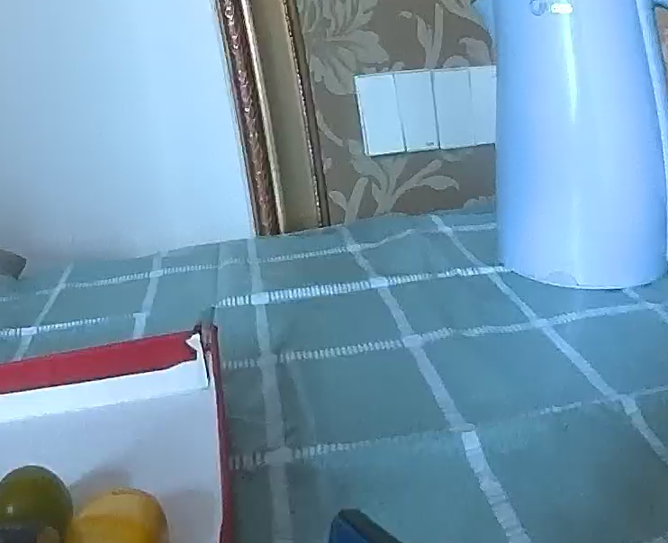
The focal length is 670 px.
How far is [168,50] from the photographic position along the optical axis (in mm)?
753

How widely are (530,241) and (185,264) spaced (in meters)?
0.31

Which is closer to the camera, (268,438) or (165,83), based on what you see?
(268,438)

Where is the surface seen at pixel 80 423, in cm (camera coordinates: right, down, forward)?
(-13.5, 8.1, 33.5)

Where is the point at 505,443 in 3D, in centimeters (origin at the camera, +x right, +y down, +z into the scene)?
(8.3, 7.7, 30.3)

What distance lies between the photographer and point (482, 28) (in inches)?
28.56

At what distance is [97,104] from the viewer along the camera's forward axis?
753 mm

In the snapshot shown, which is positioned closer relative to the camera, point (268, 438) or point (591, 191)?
point (268, 438)

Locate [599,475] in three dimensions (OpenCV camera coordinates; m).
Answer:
(0.121, 0.083, 0.271)

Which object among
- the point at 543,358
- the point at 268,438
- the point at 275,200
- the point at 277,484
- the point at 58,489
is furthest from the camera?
the point at 275,200

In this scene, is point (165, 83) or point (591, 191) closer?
point (591, 191)

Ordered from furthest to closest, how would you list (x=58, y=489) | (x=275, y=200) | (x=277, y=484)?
(x=275, y=200) > (x=277, y=484) > (x=58, y=489)

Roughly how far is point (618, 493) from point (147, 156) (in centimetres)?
66.9

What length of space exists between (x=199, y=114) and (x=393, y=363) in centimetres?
49.7

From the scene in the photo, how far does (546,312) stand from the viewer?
44.1cm

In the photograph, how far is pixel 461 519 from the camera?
254 mm

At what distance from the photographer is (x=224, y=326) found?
1.508 ft

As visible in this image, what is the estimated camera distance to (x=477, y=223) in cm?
63.3

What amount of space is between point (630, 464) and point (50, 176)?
2.342 ft

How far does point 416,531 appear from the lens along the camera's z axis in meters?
0.25

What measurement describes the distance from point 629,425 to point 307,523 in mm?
167

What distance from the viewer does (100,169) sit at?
77.5 centimetres

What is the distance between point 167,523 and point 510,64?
0.41 m
